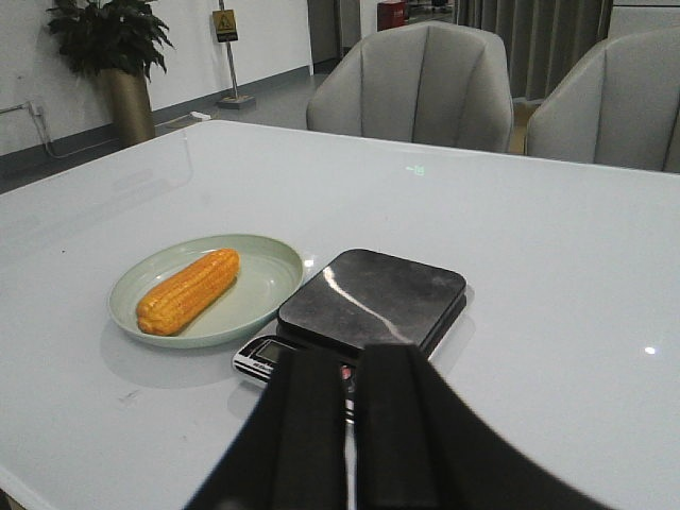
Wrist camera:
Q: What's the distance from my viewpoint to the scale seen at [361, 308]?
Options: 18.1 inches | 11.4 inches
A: 18.1 inches
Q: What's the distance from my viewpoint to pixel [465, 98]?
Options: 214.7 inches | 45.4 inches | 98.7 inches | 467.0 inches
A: 45.4 inches
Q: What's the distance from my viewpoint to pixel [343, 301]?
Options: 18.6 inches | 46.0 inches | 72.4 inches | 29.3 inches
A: 18.6 inches
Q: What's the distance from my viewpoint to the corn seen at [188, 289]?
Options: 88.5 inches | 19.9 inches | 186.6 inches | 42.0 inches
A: 19.9 inches
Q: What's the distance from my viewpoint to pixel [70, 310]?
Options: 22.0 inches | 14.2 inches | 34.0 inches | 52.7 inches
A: 22.0 inches
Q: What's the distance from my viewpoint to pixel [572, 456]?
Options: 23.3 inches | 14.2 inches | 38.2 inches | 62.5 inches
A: 14.2 inches
